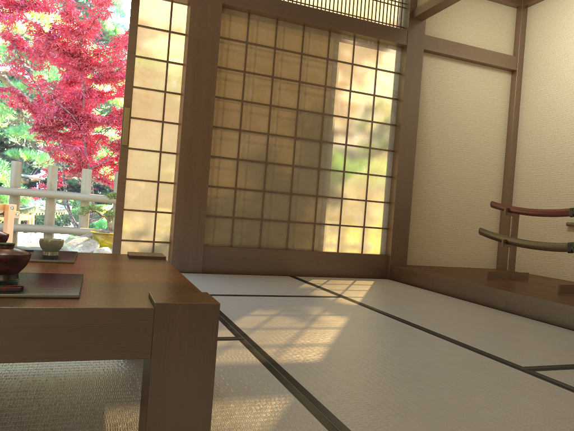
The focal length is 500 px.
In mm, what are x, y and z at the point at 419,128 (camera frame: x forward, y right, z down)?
(4879, 1301, -850)

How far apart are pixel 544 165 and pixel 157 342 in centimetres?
486

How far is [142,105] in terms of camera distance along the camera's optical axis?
407 cm

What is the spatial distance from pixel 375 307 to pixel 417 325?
456 millimetres

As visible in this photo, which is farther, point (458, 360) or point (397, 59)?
point (397, 59)

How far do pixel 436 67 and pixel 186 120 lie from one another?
8.41 feet

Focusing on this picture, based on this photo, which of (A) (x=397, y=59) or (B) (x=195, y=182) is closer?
(B) (x=195, y=182)

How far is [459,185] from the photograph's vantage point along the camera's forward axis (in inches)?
200

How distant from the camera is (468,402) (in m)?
1.55

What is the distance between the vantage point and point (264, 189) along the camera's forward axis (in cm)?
435

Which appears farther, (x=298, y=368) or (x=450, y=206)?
(x=450, y=206)

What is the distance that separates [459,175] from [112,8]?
7892 millimetres

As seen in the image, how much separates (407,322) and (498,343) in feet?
1.59

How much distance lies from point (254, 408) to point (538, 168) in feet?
14.8

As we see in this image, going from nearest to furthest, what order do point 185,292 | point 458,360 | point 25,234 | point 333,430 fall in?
point 185,292
point 333,430
point 458,360
point 25,234

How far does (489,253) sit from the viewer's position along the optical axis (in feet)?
17.2

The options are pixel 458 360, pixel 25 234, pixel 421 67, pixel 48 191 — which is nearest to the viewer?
pixel 458 360

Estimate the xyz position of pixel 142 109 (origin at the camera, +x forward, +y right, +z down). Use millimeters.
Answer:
(4075, -1188, -866)

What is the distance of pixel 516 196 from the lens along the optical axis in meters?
5.18

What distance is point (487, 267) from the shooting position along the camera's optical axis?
17.2 ft

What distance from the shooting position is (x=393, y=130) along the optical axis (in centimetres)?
480

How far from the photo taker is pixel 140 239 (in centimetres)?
410

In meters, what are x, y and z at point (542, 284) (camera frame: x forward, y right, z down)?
(4.00, 2.06, 0.56)
